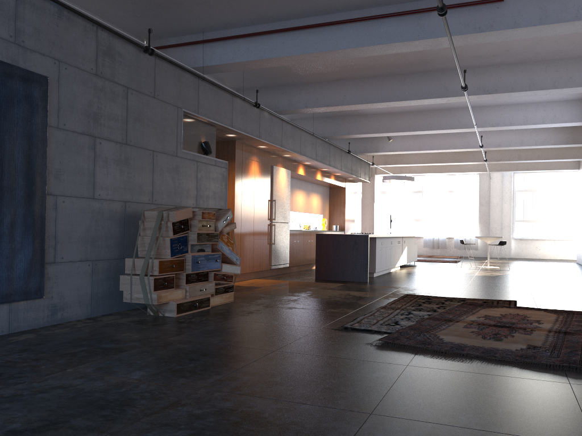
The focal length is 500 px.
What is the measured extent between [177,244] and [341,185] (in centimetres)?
1023

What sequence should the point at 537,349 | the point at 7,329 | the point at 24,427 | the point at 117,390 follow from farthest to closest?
the point at 7,329 > the point at 537,349 > the point at 117,390 > the point at 24,427

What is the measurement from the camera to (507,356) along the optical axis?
13.2ft

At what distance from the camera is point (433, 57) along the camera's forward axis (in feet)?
27.8

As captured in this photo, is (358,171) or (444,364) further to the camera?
(358,171)

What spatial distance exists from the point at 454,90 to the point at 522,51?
129 centimetres

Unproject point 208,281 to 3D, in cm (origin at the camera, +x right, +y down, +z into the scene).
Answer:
(-136, 69, 660)

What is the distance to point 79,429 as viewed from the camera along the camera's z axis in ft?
8.19

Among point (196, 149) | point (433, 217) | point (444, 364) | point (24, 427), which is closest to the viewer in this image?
point (24, 427)

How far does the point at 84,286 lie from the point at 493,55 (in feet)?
23.2

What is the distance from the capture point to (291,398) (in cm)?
300

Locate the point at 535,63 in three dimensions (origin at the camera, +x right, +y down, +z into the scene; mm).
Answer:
(3798, -2824, 8569)

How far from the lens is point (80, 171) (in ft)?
18.0

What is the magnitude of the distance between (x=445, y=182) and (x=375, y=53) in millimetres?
17043

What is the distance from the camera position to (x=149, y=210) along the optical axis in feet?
19.8

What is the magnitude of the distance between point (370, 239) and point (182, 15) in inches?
245

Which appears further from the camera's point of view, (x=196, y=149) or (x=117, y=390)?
(x=196, y=149)

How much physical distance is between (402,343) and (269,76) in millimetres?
6766

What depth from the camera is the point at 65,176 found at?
528 centimetres

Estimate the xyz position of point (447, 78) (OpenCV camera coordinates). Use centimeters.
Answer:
(243, -273, 910)

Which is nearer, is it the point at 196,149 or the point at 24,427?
the point at 24,427

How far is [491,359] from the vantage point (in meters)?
4.00

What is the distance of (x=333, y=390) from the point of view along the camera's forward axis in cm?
318
